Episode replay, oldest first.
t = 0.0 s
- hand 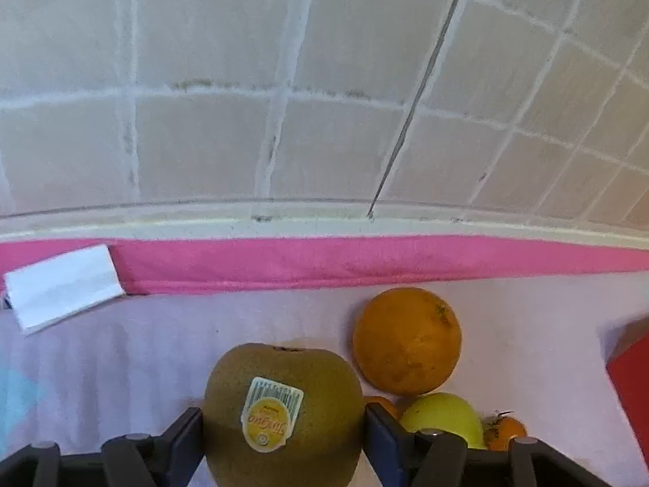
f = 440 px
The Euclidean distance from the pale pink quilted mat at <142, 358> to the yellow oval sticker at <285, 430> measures 0.12 metres.
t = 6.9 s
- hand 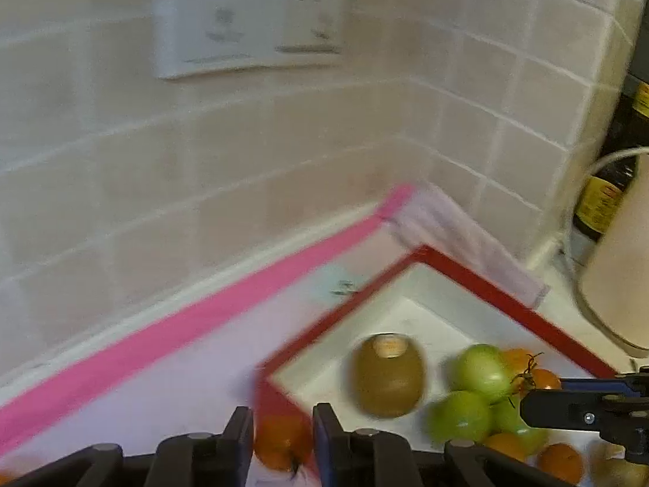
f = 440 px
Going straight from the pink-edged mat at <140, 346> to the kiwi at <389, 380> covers 0.19 metres.
